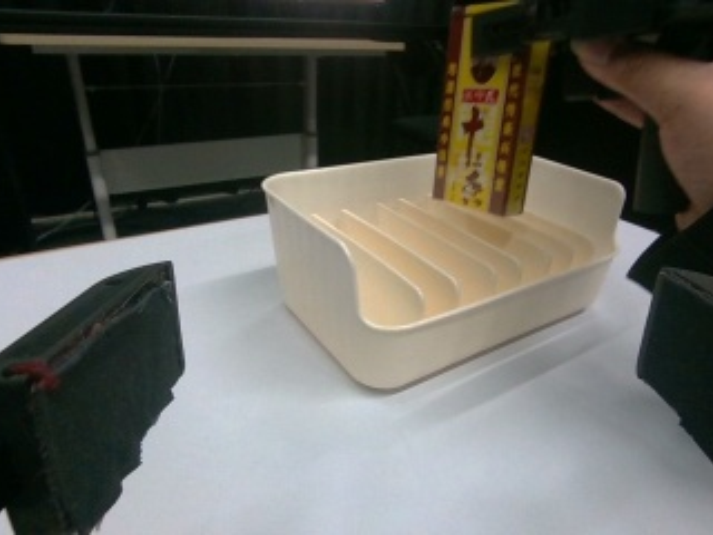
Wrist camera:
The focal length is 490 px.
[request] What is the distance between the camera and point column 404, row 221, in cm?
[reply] 34 cm
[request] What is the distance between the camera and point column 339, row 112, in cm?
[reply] 247 cm
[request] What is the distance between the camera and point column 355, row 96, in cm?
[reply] 246 cm
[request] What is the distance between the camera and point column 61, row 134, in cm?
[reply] 175 cm
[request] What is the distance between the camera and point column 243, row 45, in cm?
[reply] 112 cm
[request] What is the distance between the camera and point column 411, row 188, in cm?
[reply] 39 cm
